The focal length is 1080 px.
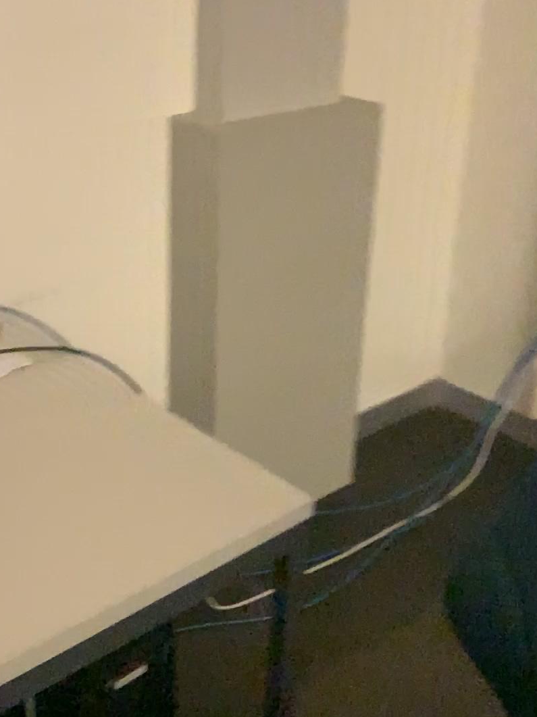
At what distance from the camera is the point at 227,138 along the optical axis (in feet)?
6.80

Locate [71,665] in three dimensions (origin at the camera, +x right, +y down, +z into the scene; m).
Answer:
(-0.20, 0.31, 1.11)

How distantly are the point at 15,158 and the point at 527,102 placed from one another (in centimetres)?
136

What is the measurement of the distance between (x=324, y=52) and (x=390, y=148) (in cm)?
46

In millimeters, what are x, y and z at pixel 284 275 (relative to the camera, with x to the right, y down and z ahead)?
(33, -181, 2326)

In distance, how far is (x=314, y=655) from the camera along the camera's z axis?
2156mm

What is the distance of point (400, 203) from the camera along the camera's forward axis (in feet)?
9.29

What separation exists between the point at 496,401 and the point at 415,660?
866 millimetres

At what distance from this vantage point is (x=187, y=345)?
2.22 metres

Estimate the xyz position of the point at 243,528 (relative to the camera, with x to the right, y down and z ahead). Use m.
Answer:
(-0.03, 0.20, 1.29)

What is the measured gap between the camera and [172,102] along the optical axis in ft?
6.99

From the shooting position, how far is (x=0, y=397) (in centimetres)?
152

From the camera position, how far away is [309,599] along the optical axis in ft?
7.61

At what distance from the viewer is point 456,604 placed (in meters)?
1.14

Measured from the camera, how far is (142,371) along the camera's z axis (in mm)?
2327
